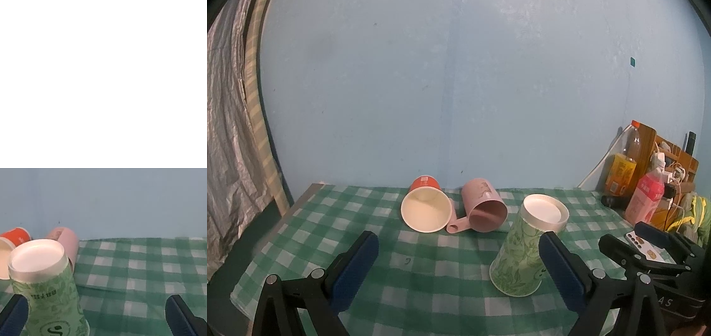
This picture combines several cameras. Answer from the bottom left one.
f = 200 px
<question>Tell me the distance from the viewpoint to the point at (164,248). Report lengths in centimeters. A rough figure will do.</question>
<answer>43</answer>
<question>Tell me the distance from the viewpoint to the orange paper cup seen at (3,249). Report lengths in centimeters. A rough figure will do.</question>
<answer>37</answer>
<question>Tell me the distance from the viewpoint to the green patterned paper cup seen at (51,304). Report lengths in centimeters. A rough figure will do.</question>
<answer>18</answer>
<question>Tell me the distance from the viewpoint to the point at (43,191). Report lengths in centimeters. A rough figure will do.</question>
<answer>42</answer>
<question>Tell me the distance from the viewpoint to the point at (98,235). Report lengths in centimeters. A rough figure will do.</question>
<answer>47</answer>
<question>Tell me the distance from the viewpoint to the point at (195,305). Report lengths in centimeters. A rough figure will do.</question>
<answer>28</answer>
